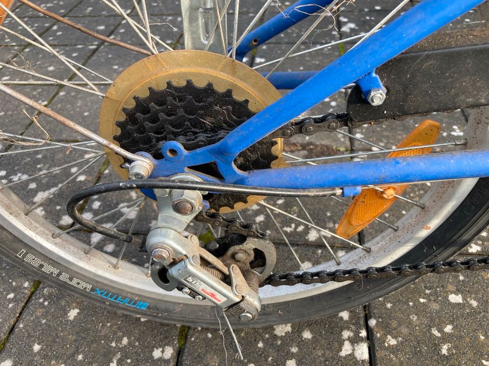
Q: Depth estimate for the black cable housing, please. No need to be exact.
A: Depth: 0.38 metres.
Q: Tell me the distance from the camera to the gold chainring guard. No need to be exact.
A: 0.41 metres or so.
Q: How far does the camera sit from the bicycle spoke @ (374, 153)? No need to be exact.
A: It's roughly 0.44 metres from the lens.
